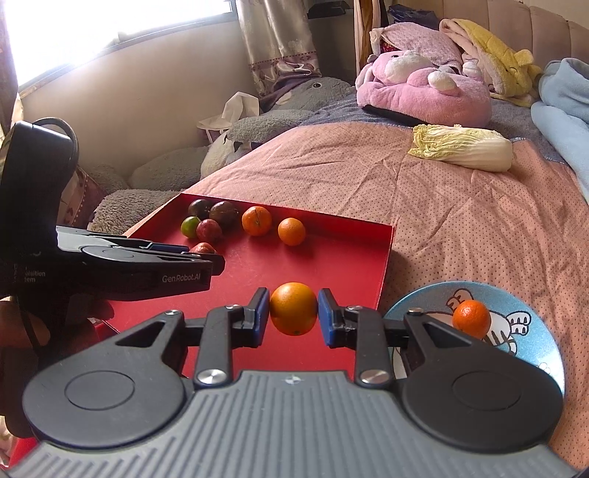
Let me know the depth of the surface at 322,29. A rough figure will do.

154 cm.

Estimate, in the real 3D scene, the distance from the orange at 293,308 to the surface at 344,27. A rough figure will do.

202 cm.

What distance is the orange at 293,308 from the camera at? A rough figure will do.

13 cm.

